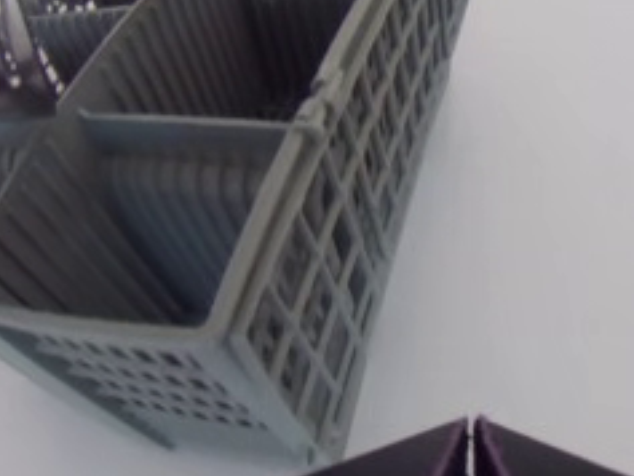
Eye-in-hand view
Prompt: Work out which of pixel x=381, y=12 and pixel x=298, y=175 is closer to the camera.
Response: pixel x=298, y=175

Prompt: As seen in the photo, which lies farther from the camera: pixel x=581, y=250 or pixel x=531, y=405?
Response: pixel x=581, y=250

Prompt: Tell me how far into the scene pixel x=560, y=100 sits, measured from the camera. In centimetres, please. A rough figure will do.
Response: about 27 centimeters

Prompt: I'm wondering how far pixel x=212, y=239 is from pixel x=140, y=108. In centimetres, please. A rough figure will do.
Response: about 5 centimeters

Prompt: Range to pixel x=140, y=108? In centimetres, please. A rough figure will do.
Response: about 19 centimeters

